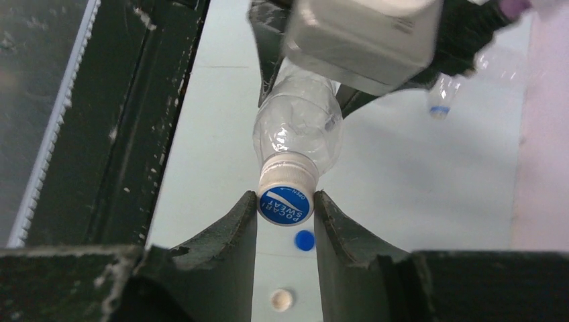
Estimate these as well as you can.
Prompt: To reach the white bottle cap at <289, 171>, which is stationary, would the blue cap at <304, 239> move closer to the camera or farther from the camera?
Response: closer

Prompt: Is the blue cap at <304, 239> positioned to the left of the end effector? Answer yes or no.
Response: No

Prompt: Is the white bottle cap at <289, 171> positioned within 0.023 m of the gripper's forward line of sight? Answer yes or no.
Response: Yes

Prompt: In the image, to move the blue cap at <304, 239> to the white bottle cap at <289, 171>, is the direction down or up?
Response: up

